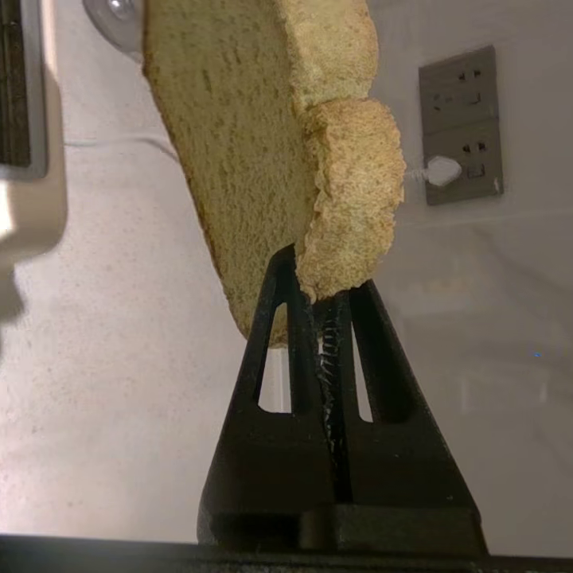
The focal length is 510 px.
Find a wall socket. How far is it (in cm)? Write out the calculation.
Location: (461, 138)
Edges: (456, 56), (465, 199)
Span in pixels = sqrt((465 - 456)^2 + (199 - 56)^2) = 143 px
Real span: about 16.8 cm
Distance from the camera = focal length * real span / span in pixels = 510 * 16.8 / 143 = 59.9 cm
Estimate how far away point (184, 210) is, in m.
0.65
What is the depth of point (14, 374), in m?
0.48
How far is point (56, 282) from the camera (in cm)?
51.6
